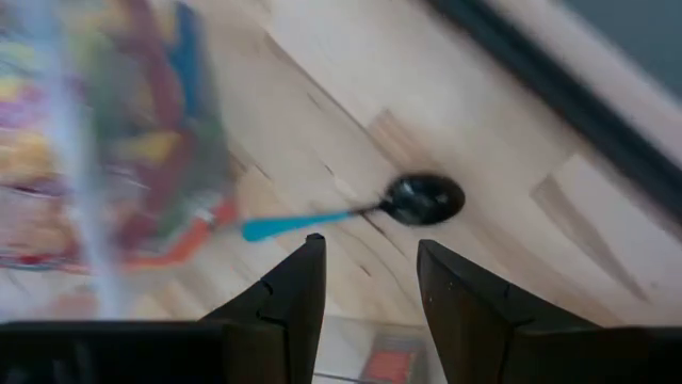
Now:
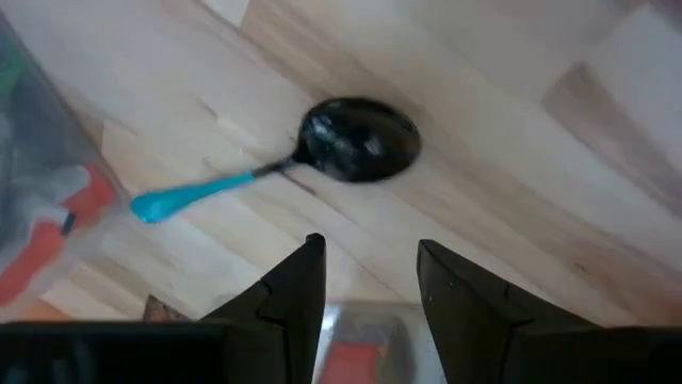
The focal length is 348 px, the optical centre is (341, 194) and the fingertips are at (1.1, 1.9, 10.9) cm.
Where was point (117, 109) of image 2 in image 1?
[263, 160]
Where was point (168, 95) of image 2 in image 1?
[304, 157]
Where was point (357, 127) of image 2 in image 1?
[430, 187]
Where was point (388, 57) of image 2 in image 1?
[447, 155]
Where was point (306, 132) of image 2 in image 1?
[395, 189]
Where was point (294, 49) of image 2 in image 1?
[394, 144]
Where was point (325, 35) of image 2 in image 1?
[412, 138]
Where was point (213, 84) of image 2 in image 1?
[337, 156]
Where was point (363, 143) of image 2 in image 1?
[435, 196]
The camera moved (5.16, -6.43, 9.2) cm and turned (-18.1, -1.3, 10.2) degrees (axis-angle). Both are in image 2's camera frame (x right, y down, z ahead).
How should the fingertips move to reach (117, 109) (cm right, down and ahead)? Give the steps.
Match in image 1: (263, 160)
Lens distortion: small
Without the rotation = (263, 160) rotated by (18.1, 1.3, -10.2) degrees = (250, 58)
Parallax in x = 250 - 117 = 133 px
Pixels from centre = 250 - 341 = -91 px
Depth = (focal length * move right - pixels from centre * move ahead) / parallax = (348 * 5.16 - (-91) * 9.2) / 133 = (1795.68 - (-837.2)) / 133 = 2632.88 / 133 = 19.8 cm
Right of the camera: about -12.9 cm
Down from the camera: about -4.9 cm
From the fingertips = (right, down, depth) - fingertips = (-12.9, -4.9, 19.8) - (1.1, 1.9, 10.9) = (-14.0, -6.8, 8.9) cm
Is that point where the fingertips would close? no
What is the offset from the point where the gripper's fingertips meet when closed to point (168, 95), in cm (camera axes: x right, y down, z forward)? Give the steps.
Match in image 1: (304, 157)
Lens distortion: small
Without the rotation = (304, 157) rotated by (18.1, 1.3, -10.2) degrees = (292, 46)
Parallax in x = 292 - 168 = 124 px
Pixels from centre = 292 - 341 = -49 px
Depth = (focal length * move right - pixels from centre * move ahead) / parallax = (348 * 5.16 - (-49) * 9.2) / 124 = (1795.68 - (-450.8)) / 124 = 2246.48 / 124 = 18.1 cm
Right of the camera = (x - centre x) * depth / focal length = (168 - 341) * 18.1 / 348 = -9.0 cm
Down from the camera = (y - centre y) * depth / focal length = (95 - 194) * 18.1 / 348 = -5.1 cm
From the fingertips = (right, down, depth) - fingertips = (-9.0, -5.1, 18.1) - (1.1, 1.9, 10.9) = (-10.1, -7.0, 7.2) cm
Is that point where the fingertips would close? no
